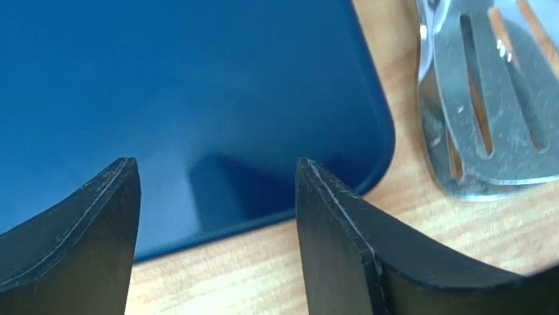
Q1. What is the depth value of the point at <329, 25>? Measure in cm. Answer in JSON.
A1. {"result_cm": 16.7}

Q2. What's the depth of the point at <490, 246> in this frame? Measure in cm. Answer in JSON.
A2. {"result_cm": 21.4}

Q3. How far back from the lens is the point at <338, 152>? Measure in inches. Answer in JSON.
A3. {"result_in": 6.6}

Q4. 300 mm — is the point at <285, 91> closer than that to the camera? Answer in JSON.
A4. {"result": true}

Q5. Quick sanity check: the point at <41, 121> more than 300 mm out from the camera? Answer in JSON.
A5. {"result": false}

